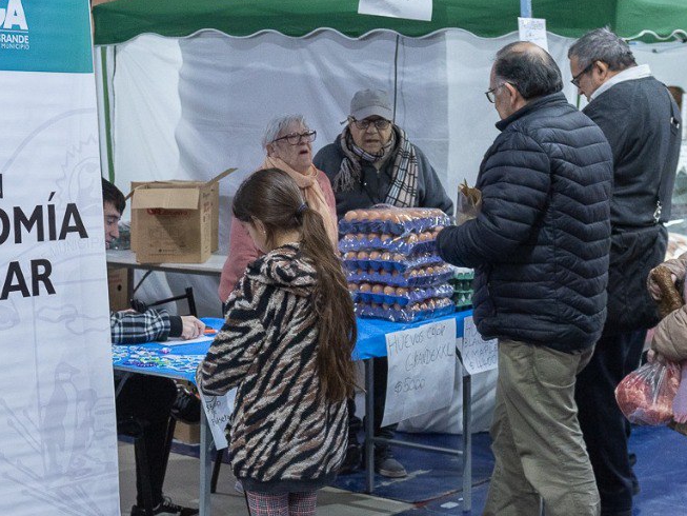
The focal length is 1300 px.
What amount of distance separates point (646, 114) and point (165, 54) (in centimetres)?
401

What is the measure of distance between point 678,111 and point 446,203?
4.03 feet

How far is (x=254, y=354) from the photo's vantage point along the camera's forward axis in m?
3.68

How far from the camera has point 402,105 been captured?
7.05 meters

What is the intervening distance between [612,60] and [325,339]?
6.64 ft

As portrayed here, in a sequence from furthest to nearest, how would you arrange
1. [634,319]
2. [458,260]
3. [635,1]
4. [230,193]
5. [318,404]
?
[230,193] > [635,1] > [634,319] > [458,260] > [318,404]

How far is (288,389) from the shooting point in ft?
12.1

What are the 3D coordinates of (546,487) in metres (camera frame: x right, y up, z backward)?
(0.69, -0.77, -4.36)

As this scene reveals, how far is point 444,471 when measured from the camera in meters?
6.21

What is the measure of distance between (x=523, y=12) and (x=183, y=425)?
2.70 meters

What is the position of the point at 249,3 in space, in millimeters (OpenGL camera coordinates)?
(-529, 1441, -7530)

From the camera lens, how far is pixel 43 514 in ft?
12.7

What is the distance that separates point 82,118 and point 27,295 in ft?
1.83

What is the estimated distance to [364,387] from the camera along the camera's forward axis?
19.4ft

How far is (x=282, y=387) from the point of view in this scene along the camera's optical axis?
3.68 meters

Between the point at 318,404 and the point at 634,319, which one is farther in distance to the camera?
the point at 634,319

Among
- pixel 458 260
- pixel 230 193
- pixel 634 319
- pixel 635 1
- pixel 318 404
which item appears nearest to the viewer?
pixel 318 404

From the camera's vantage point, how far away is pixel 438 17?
22.3ft

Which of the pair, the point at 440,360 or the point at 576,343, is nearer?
the point at 576,343

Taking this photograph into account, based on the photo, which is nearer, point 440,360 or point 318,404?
point 318,404

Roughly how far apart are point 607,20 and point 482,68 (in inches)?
28.9

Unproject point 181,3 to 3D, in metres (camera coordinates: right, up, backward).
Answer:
(-0.98, 1.54, -8.05)

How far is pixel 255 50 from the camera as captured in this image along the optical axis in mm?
7713
